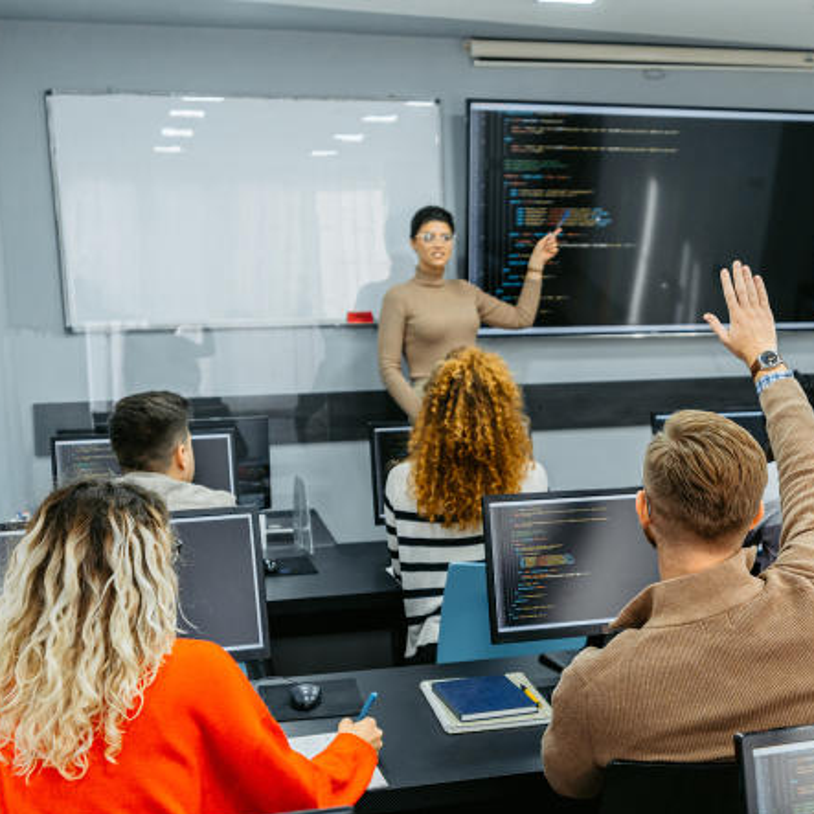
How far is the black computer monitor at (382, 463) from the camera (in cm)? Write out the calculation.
Edges: (383, 426), (383, 525)
True span: about 33.2 cm
Span in pixels = 525 - 426 = 99 px
Focal length: about 1330 px
Depth = focal length * true span / span in pixels = 1330 * 33.2 / 99 = 446.0 cm
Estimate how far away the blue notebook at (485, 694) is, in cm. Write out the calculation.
Edges: (430, 687), (539, 703)
True span: about 21.1 cm
Span in pixels = sqrt((539 - 430)^2 + (703 - 687)^2) = 110 px
Depth = focal length * true span / span in pixels = 1330 * 21.1 / 110 = 255.1 cm
